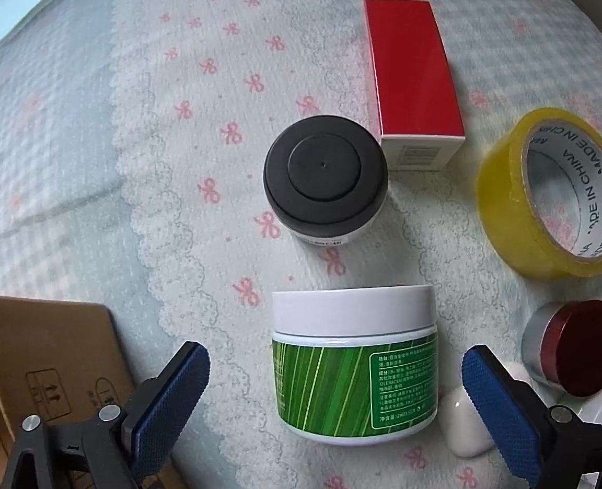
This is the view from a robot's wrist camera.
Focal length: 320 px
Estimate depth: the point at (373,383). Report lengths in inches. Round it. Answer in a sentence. Looking through the camera, the point at (373,383) is about 4 in away.
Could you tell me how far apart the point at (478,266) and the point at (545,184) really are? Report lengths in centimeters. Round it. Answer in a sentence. The Euclidean distance from the point at (478,266) to the point at (545,184) measures 8 cm.
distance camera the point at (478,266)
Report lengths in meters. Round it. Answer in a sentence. The range from the camera to the point at (478,266) is 0.15 m.
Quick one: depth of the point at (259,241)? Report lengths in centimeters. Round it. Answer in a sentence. From the viewpoint of this photo, the point at (259,241) is 17 cm away.
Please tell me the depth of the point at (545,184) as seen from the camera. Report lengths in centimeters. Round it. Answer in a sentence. The camera is separated from the point at (545,184) by 16 cm.
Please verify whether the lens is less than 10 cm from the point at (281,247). no
